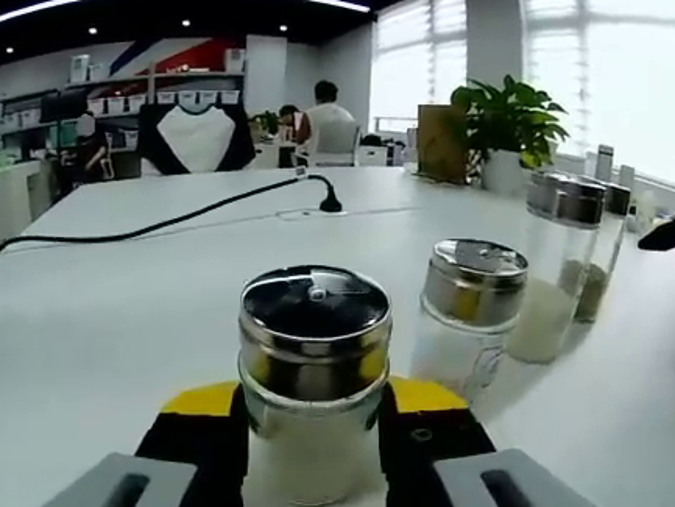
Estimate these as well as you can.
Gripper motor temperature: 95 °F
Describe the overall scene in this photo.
A gripper with black and yellow fingers is around a clear jar on a white table, with more metal-lidded jars standing to the right. A dark cable runs across the table, and leafy greenery stands near the windows. In the background, people are in a bright room with shelves along the wall.
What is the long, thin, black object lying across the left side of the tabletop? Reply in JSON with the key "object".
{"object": "cable"}
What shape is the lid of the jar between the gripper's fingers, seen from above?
Round
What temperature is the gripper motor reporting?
The gripper motor is reporting 95 °F.
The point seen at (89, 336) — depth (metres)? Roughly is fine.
The point seen at (89, 336) sits about 0.18 metres away.
